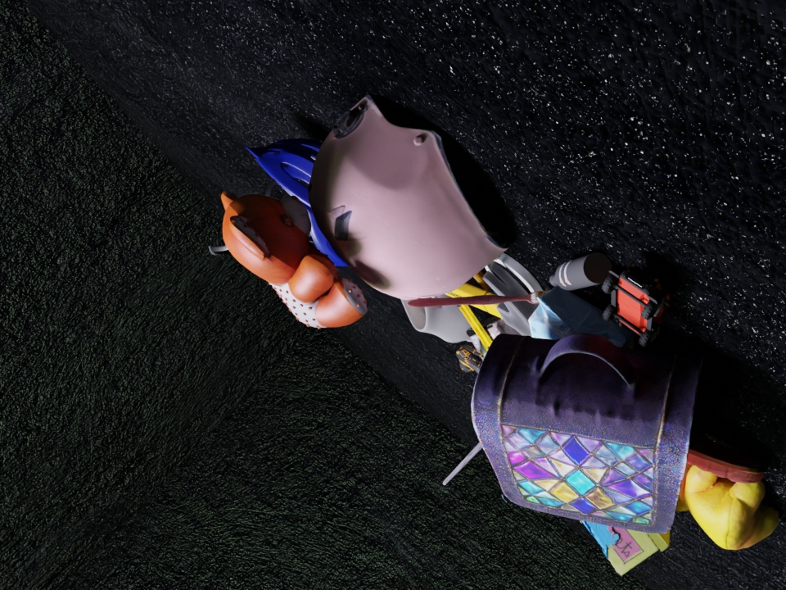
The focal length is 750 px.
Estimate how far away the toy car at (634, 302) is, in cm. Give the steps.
Opposite edges: (640, 270), (640, 344)
True size ≈ 6.6 cm
Size in pixels = 344 − 270 = 74 px
Depth = focal length × true size ÷ size in pixels = 750 × 6.6 ÷ 74 = 66.9 cm
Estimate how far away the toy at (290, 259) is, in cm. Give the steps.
Opposite edges: (220, 196), (367, 312)
True size ≈ 20.1 cm
Size in pixels = √((367 − 220)² + (312 − 196)²) = 187 px
Depth = focal length × true size ÷ size in pixels = 750 × 20.1 ÷ 187 = 80.6 cm
